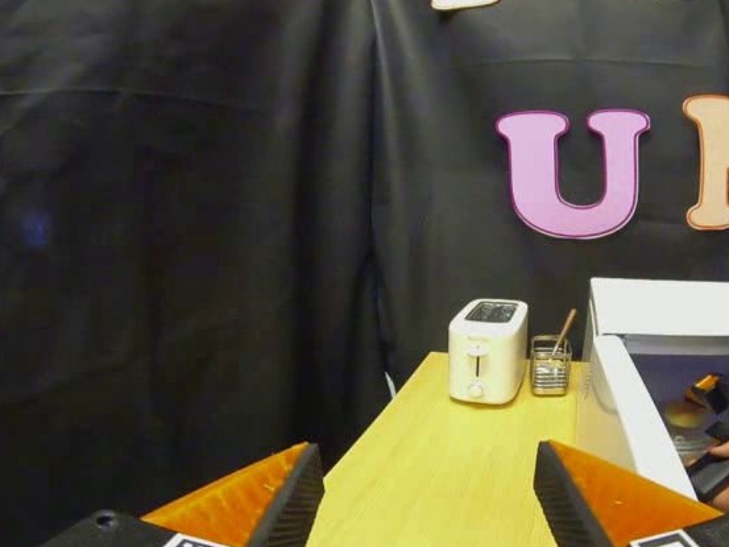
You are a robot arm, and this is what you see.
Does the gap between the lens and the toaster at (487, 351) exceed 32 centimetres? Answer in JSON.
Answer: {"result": true}
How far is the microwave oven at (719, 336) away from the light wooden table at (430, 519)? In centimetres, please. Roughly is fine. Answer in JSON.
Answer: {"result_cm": 40}
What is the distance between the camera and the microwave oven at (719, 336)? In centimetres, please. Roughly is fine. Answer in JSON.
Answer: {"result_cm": 33}
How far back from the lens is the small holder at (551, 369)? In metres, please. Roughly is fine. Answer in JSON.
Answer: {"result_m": 0.67}
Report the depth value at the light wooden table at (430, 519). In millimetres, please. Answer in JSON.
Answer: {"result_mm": 411}
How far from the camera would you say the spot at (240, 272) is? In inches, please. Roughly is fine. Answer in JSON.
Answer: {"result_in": 26}
